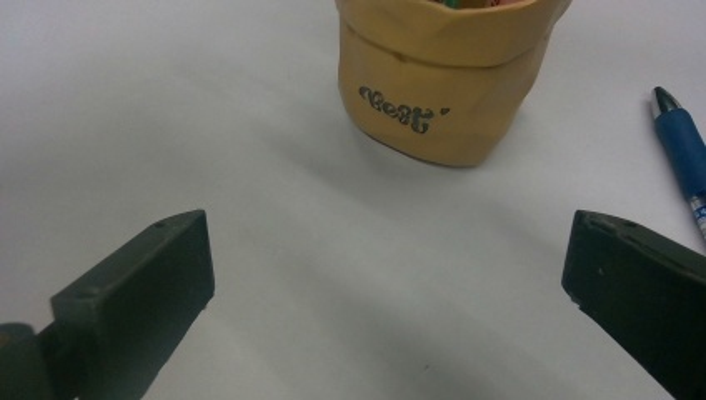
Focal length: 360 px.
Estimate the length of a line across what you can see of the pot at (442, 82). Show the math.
True size ≈ 7.6 cm
Opposite edges: (338, 83), (533, 83)
Size in pixels = 533 − 338 = 195 px
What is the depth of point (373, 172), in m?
0.166
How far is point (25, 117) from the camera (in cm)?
22.2
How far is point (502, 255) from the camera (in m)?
0.140
